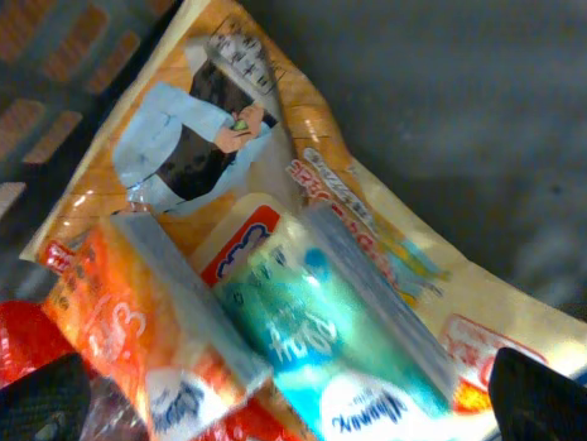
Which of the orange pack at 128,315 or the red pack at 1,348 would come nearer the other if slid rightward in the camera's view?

The red pack.

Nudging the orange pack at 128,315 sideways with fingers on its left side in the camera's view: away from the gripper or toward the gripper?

Toward the gripper.

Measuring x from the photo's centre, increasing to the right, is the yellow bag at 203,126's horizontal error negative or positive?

Negative.

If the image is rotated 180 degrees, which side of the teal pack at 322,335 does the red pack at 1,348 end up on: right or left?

Right.

